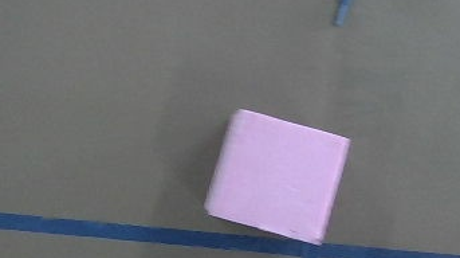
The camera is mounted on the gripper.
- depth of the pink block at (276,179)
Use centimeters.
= 33.4
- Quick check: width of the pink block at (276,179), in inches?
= 2.6
